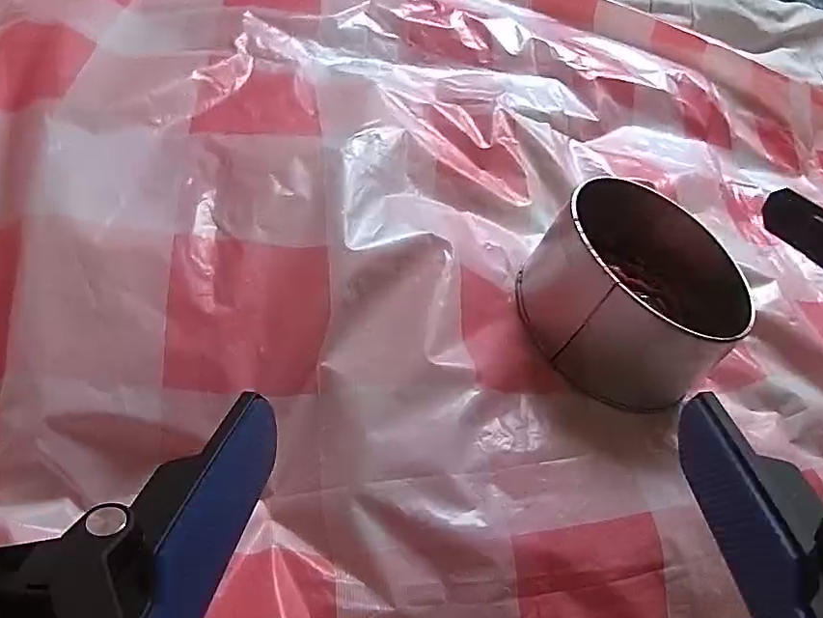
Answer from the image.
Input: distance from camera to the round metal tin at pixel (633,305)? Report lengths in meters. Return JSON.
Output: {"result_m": 0.213}
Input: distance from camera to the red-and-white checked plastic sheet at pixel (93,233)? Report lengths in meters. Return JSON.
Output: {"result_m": 0.169}
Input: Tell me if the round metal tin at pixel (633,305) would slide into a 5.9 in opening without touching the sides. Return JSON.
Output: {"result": true}
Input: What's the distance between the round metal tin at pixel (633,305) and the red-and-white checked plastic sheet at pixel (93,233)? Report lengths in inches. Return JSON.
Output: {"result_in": 7.6}
